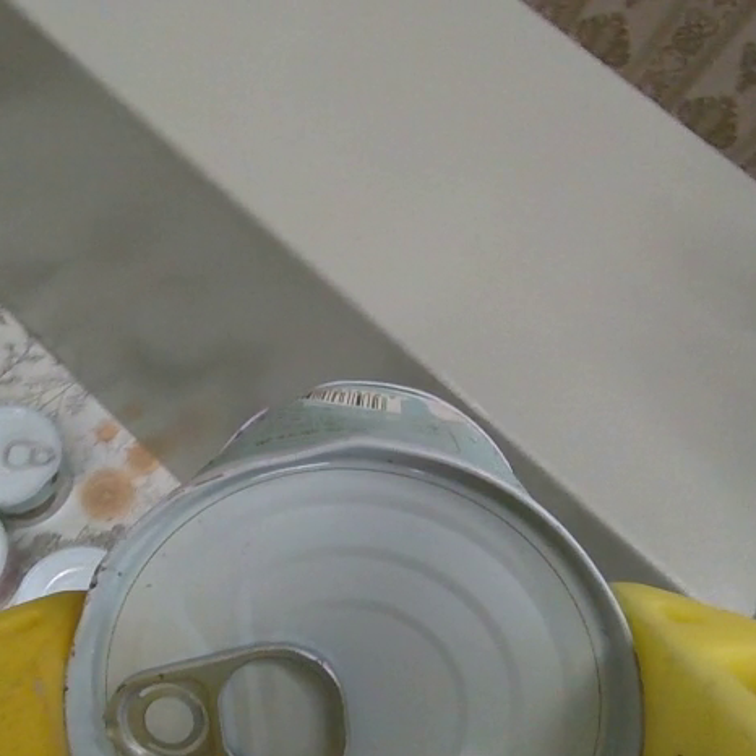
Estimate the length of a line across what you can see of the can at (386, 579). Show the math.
Real size ≈ 6.4 cm
Opposite edges: (95, 581), (600, 578)
Size in the image = √((600 - 95)² + (581 - 578)²) = 505 px
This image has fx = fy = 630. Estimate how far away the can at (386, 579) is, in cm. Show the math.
Distance from the camera = focal length × real size / size in the image = 630 × 6.4 / 505 = 8.0 cm
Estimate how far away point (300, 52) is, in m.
0.26
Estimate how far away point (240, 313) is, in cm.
26.7
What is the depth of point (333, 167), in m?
0.23
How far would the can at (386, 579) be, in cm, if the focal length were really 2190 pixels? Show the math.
Distance from the camera = focal length × real size / size in the image = 2190 × 6.4 / 505 = 27.8 cm
